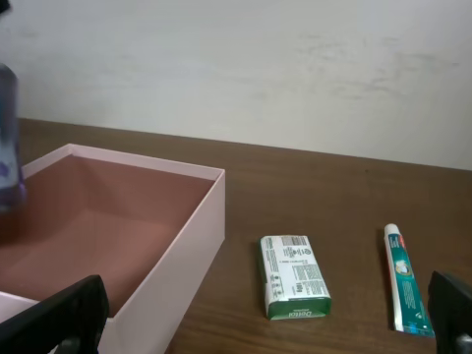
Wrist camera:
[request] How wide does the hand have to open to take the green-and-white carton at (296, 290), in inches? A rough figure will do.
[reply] 2 in.
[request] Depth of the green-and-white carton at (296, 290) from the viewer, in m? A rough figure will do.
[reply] 0.28 m.
